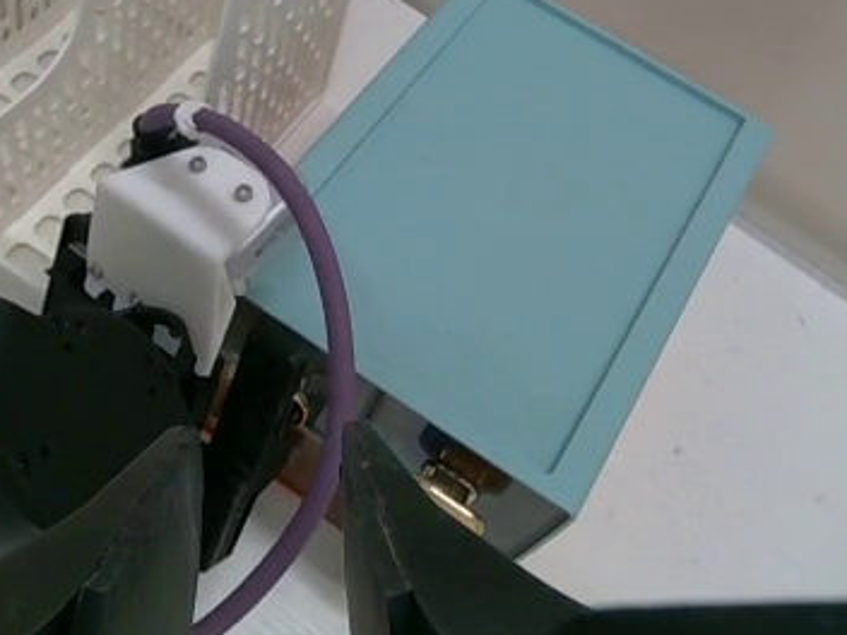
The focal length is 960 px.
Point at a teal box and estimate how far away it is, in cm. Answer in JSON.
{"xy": [528, 188], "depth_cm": 40.1}
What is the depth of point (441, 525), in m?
0.101
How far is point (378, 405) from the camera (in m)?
0.357
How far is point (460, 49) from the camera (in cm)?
43.4
